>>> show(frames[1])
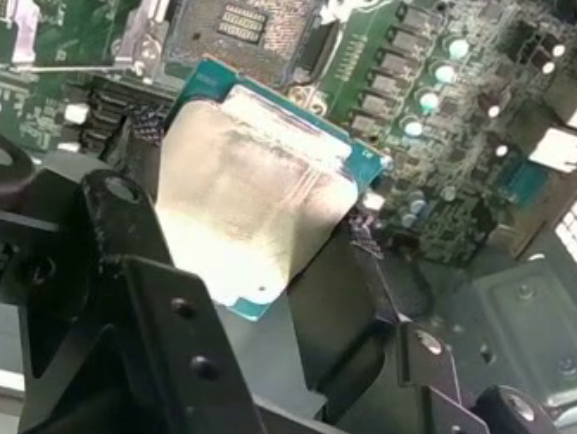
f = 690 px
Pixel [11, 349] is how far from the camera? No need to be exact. 21 centimetres
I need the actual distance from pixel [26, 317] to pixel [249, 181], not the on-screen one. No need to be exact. 6 centimetres
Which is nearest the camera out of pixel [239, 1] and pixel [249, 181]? Pixel [249, 181]
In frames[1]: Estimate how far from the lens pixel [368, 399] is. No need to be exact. 11 centimetres
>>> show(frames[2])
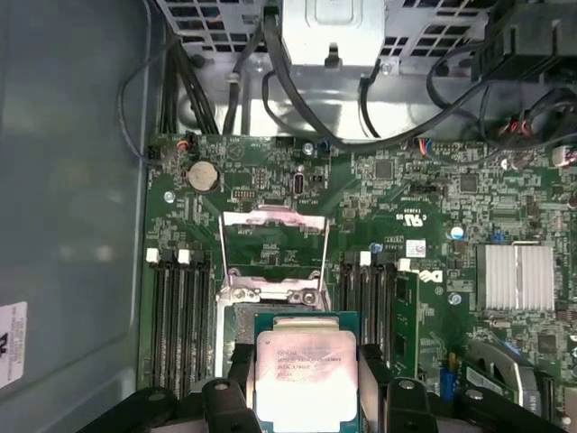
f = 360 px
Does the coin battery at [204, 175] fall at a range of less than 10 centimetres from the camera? No
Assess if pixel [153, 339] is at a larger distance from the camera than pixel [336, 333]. Yes
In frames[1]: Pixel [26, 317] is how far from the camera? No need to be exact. 10 centimetres
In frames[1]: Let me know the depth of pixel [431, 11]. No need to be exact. 31 centimetres
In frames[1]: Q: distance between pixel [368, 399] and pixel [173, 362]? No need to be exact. 5 centimetres
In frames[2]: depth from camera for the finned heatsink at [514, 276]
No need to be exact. 23 centimetres
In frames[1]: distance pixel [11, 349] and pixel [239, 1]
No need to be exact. 17 centimetres
